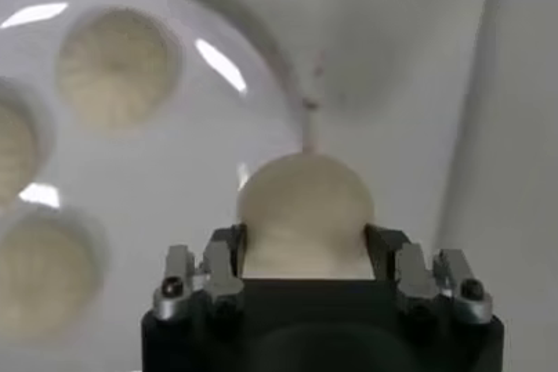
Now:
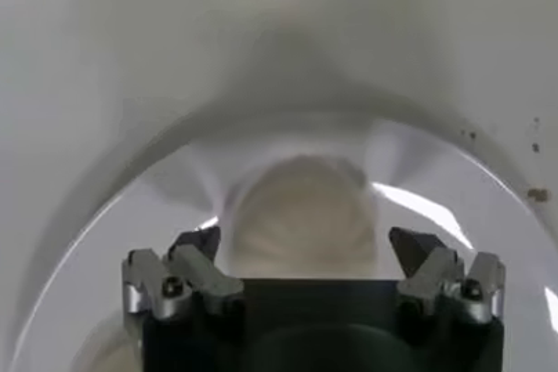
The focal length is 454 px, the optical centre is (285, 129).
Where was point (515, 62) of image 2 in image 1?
[288, 47]
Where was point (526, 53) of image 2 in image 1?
[297, 43]
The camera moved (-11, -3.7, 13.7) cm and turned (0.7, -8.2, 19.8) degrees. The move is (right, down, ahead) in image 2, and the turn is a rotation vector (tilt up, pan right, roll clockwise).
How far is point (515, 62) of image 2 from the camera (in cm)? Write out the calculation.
Match in image 1: (288, 47)
Lens distortion: small
With the camera's turn undone = (288, 47) rotated by (-0.7, 8.2, -19.8) degrees = (325, 45)
Disparity in x = 325 − 515 = -190 px
Pixels from centre = 325 − 285 = 40 px
Depth = (focal length × move right − pixels from centre × move ahead) / disparity = (454 × (-11) − 40 × 13.7) / (-190) = (-4994 − 548) / (-190) = -5542 / (-190) = 29.2 cm
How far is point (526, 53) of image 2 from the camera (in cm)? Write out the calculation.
Match in image 1: (297, 43)
Lens distortion: small
With the camera's turn undone = (297, 43) rotated by (-0.7, 8.2, -19.8) degrees = (332, 38)
Disparity in x = 332 − 526 = -194 px
Pixels from centre = 332 − 285 = 47 px
Depth = (focal length × move right − pixels from centre × move ahead) / disparity = (454 × (-11) − 47 × 13.7) / (-194) = (-4994 − 643.9) / (-194) = -5637.9 / (-194) = 29.1 cm
